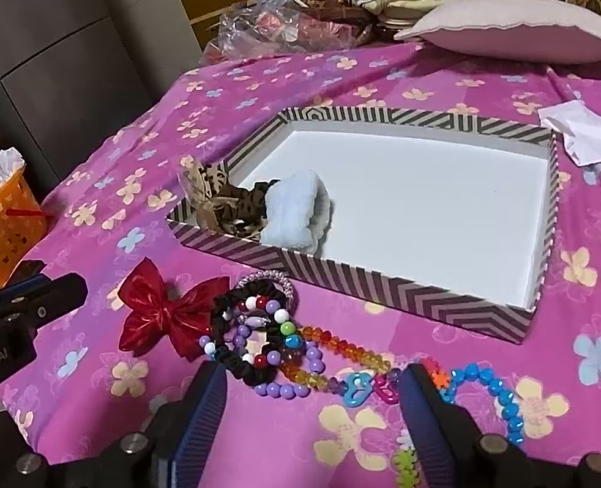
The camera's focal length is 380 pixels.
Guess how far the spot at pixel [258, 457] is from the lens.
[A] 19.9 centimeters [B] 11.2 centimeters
A
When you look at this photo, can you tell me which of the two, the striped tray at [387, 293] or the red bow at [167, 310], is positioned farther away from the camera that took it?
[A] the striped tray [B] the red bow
B
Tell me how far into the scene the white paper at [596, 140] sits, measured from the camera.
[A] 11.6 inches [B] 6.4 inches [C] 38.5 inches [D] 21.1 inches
A
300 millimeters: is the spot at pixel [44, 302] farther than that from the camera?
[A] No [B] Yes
A
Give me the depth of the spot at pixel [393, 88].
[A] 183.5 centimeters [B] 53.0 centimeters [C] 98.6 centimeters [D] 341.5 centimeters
B
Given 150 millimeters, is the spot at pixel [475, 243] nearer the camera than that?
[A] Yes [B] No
B
